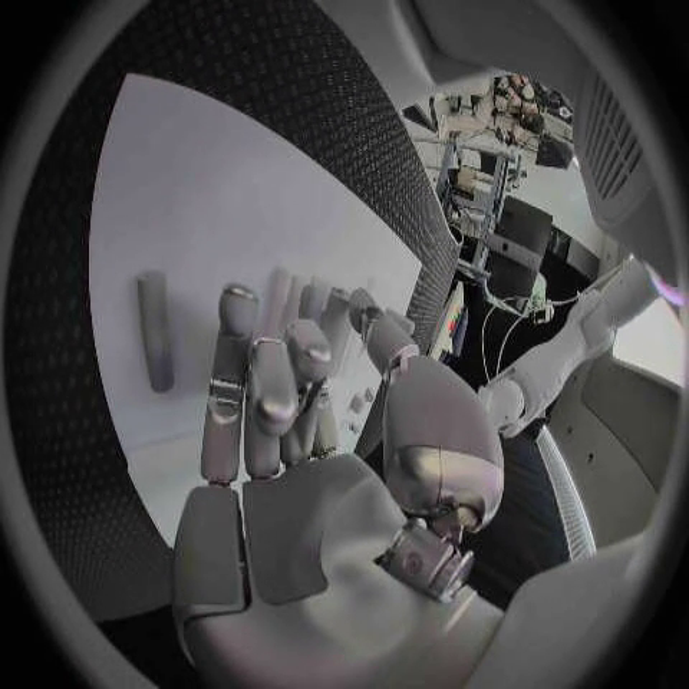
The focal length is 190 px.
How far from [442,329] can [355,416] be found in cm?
120.7

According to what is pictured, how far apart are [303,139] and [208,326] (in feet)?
0.38

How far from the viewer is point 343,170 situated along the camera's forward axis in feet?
0.43

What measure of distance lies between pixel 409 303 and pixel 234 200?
32.3 centimetres

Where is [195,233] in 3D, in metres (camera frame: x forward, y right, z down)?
(0.078, -0.076, -0.047)

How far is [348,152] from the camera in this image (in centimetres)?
12.7

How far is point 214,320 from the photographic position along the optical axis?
4.12 inches

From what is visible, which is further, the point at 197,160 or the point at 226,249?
the point at 226,249

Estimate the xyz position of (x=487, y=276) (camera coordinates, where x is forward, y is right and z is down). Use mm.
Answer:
(878, 847, -305)

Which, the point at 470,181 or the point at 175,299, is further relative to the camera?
the point at 470,181

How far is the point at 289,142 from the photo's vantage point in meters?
0.09

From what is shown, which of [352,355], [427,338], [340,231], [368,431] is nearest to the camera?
[340,231]

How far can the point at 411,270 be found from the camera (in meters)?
0.29

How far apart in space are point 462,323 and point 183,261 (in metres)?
1.88

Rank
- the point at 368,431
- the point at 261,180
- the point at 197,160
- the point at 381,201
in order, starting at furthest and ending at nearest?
the point at 368,431 > the point at 381,201 > the point at 261,180 > the point at 197,160

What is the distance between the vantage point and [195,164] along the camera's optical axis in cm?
6.3

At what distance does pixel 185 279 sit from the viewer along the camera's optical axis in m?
0.08

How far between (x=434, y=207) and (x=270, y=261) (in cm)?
31.4

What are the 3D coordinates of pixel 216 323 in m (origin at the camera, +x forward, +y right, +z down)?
(0.107, -0.078, -0.010)

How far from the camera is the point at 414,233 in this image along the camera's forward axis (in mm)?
261

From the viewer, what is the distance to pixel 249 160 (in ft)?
0.27

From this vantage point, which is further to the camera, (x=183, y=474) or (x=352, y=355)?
(x=352, y=355)

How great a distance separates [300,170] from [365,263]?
105 mm
